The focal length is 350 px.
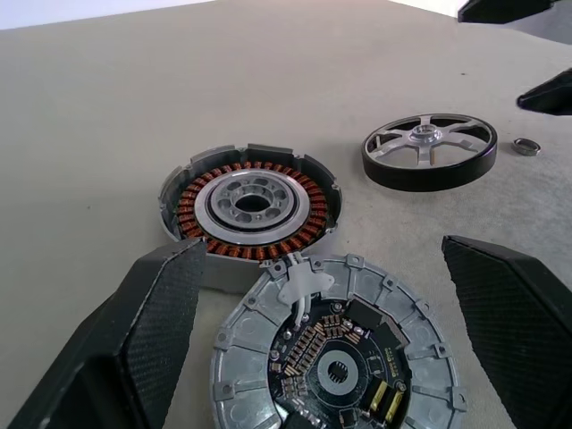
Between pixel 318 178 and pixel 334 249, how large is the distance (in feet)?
0.132

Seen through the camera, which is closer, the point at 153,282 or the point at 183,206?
the point at 153,282

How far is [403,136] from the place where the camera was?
0.754 ft

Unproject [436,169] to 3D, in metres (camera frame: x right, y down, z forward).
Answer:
(0.081, -0.026, 0.190)

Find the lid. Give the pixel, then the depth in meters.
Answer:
(336, 357), 0.118 meters

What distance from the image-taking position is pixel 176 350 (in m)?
0.078

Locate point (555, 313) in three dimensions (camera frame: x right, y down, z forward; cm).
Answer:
(4.7, 1.7, 6.1)

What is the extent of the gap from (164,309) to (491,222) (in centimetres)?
17.6

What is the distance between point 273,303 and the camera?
0.123 metres

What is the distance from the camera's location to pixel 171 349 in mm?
74

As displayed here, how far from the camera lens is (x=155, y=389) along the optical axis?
0.216 ft

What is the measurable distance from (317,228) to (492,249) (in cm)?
8.5

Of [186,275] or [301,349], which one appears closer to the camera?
[186,275]

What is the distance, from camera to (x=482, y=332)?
3.19 inches

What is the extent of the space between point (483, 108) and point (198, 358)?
290 mm

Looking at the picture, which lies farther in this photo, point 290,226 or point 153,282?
point 290,226

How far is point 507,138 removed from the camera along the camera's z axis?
0.252 metres

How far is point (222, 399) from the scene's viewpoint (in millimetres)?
105
